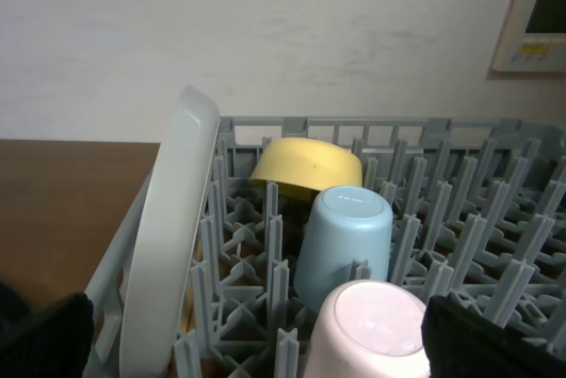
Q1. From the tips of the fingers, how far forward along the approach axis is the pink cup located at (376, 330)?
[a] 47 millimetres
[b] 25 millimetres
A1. a

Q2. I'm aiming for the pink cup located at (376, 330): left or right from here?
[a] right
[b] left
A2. a

